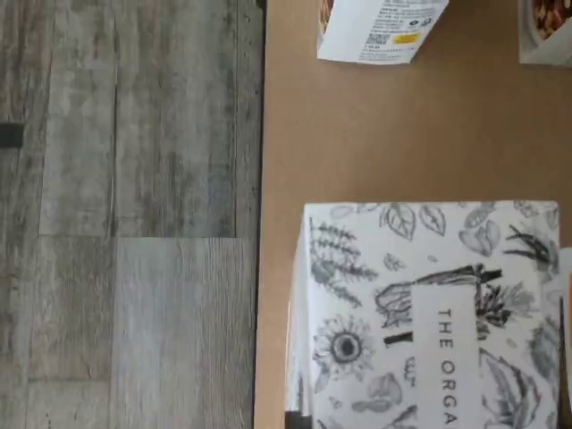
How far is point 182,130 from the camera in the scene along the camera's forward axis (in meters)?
0.396

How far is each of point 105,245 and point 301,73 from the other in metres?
0.180

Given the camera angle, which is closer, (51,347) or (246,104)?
(51,347)

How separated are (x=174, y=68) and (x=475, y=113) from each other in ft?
0.713

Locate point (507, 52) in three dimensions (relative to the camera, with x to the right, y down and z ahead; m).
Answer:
(0.135, -0.108, 0.342)

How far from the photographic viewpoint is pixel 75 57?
1.304ft

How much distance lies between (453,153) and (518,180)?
0.141 feet

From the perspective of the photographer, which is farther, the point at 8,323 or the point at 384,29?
the point at 8,323

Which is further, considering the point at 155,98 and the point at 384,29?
the point at 155,98

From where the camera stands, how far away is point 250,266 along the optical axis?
0.386 m

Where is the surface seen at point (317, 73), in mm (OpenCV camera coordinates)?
(15, -92, 332)

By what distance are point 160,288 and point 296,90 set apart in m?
0.165

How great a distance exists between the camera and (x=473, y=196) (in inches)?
12.88

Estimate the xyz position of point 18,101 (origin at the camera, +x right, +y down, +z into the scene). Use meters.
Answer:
(-0.197, -0.088, 0.389)

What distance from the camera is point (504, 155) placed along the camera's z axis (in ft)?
1.090

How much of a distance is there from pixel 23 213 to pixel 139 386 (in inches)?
5.69

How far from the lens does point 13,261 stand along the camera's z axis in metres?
0.372

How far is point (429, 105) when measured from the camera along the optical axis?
1.093ft

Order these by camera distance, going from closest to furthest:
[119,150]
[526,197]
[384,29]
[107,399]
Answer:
[384,29], [526,197], [107,399], [119,150]

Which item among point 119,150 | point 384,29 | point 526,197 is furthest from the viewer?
point 119,150

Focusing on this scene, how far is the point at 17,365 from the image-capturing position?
36.2 centimetres

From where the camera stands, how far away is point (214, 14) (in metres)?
0.411

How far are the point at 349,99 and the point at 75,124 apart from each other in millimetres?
200
